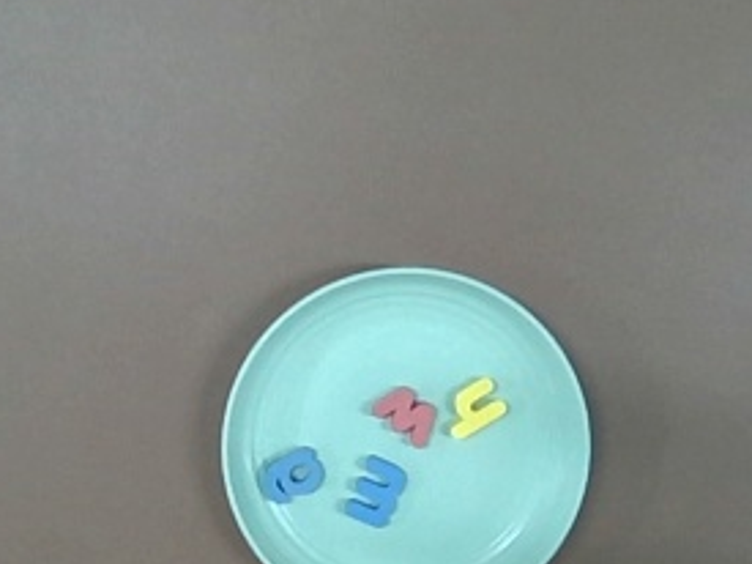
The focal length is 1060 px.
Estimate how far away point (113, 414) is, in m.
0.60
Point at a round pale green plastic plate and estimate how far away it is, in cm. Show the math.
Position in the image: (488, 510)
Endpoints: (222, 447), (589, 447)
Size in the image = 589 - 222 = 367 px
Physical size ≈ 19.9 cm
Distance = focal length · physical size / size in the image = 1060 · 19.9 / 367 = 57.5 cm
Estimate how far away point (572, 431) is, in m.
0.57
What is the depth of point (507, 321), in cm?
57.1
